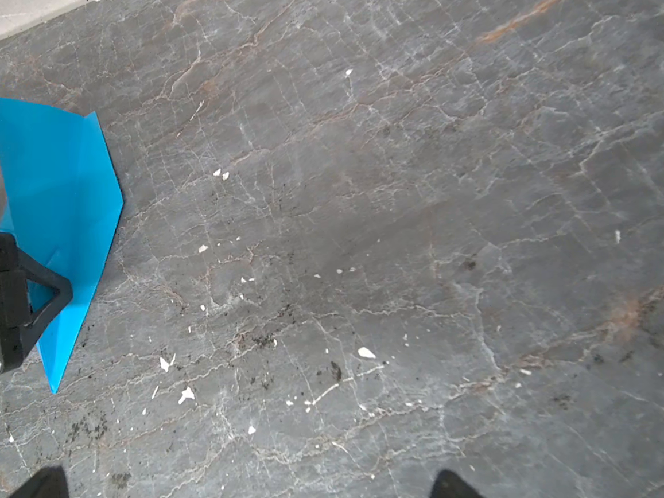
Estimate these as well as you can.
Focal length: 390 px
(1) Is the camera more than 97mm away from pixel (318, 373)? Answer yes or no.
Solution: yes
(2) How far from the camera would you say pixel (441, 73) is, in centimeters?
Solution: 26.9cm
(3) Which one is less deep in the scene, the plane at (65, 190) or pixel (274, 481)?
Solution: pixel (274, 481)
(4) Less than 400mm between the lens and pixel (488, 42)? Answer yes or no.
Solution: yes
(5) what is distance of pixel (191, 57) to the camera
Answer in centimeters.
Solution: 30.3cm
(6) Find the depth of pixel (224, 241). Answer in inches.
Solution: 9.9in
